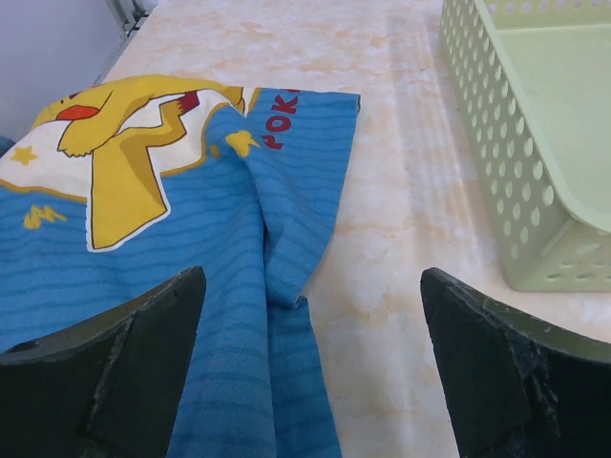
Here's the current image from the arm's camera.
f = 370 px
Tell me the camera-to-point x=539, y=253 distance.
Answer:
6.9 in.
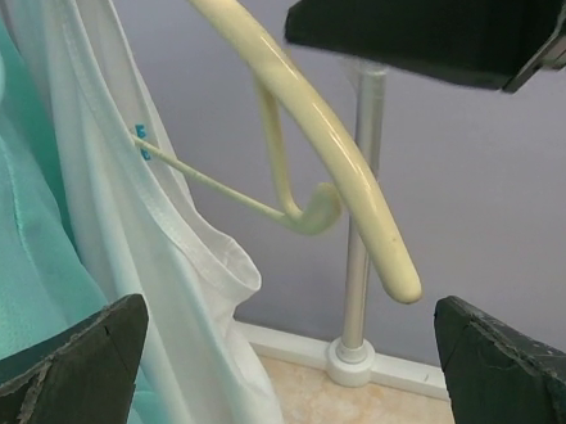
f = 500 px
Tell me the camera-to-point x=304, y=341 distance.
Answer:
23.9 in.
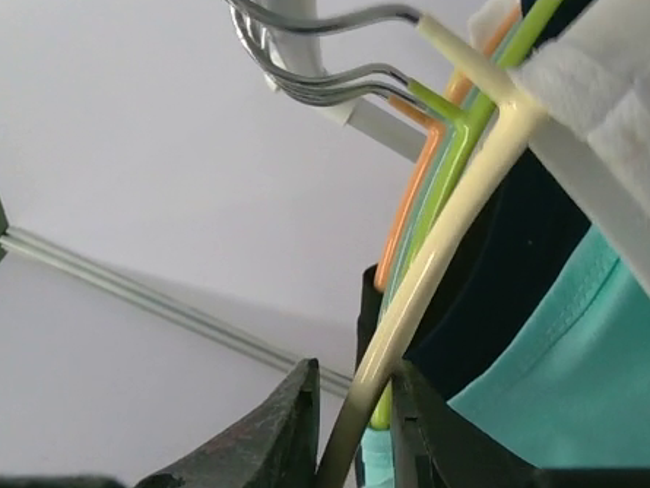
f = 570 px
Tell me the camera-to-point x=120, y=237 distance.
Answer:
36.9 in.
